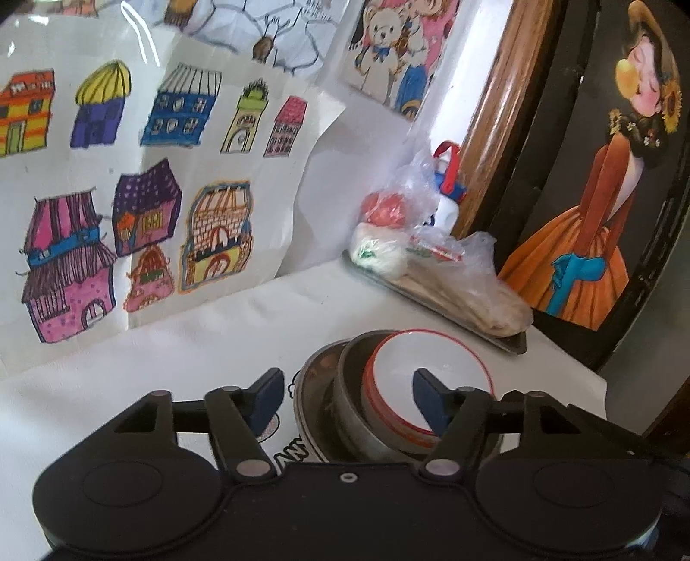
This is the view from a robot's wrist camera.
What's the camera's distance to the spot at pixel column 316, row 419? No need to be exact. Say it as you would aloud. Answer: Twenty centimetres.
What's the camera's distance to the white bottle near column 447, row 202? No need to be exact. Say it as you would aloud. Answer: Fifty centimetres.
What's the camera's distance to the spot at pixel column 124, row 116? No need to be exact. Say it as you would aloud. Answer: Fourteen centimetres.
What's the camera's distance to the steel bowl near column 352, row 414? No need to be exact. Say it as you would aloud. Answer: Seventeen centimetres.
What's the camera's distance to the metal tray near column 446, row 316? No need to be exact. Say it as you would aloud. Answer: Forty-two centimetres.
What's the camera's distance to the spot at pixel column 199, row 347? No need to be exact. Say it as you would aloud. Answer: Twenty-five centimetres.
